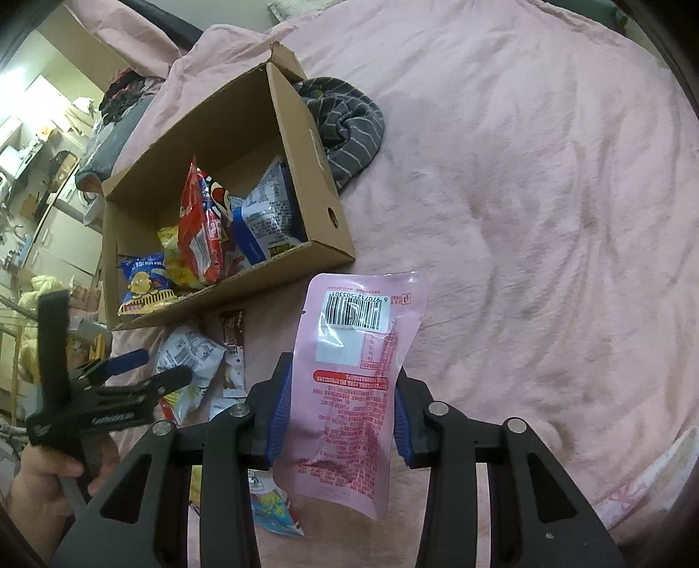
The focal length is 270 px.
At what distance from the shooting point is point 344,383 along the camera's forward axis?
10.0 cm

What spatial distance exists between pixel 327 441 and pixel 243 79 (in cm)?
27.5

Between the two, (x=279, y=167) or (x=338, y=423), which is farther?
(x=279, y=167)

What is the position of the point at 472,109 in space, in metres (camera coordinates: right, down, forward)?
(0.154, -0.210, 0.231)

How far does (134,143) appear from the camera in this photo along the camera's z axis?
1.432 feet

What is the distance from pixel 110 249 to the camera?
250 mm

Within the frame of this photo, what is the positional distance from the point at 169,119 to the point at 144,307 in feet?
1.940

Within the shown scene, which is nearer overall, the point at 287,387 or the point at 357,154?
the point at 287,387

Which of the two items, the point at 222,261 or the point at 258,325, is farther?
the point at 258,325

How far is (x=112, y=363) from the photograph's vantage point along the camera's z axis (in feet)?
0.636

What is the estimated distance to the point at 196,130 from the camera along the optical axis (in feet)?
0.721

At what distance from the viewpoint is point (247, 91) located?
192 mm

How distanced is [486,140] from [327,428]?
0.283m

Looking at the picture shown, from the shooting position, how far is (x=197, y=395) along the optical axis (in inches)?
8.49

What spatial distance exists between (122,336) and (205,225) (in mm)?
327

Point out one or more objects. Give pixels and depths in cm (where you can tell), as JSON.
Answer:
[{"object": "pink pouch", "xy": [353, 384], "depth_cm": 10.0}, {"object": "cardboard box", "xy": [323, 174]}]

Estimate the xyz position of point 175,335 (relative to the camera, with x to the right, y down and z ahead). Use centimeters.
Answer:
(-15.7, 4.3, 22.3)

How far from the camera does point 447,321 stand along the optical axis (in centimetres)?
18.0
